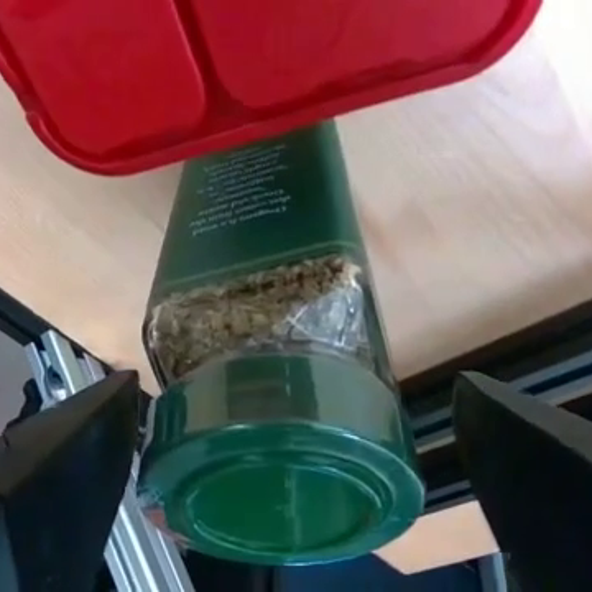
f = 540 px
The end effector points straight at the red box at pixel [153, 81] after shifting 0.9 inches left and 2.3 inches up.
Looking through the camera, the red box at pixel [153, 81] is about 2.5 inches away.
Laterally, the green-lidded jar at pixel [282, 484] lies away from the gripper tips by 0.2 inches left.
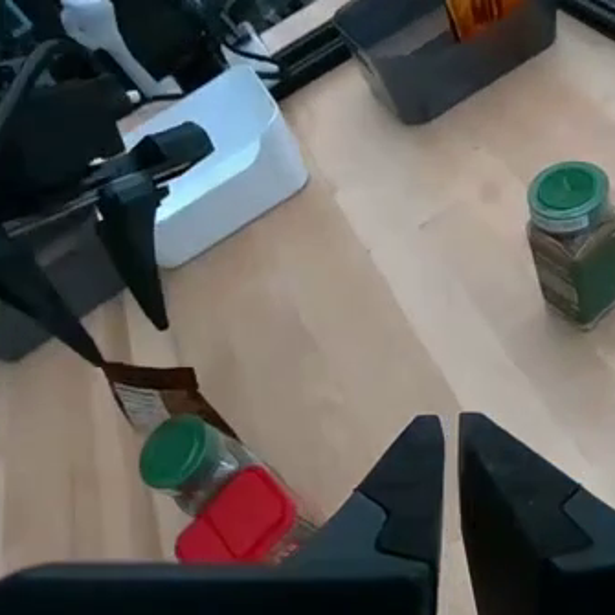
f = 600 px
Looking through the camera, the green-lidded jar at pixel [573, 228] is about 12.7 inches away.
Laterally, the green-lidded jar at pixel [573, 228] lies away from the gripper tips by 3.5 inches right.
